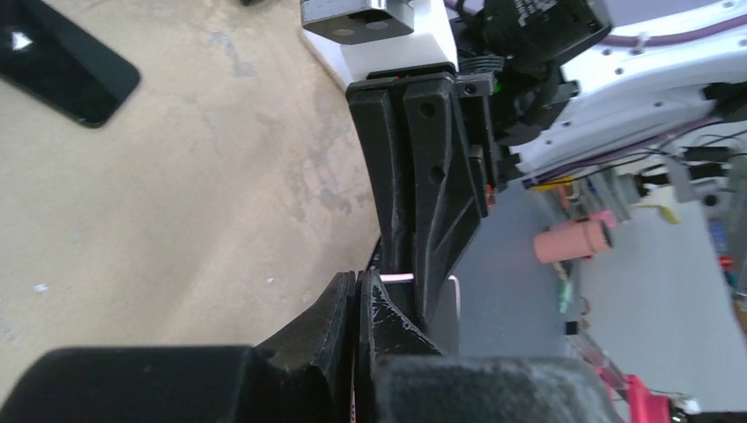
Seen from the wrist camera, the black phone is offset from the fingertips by 0.232 meters to the left.
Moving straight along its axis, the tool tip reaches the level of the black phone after 0.192 meters.
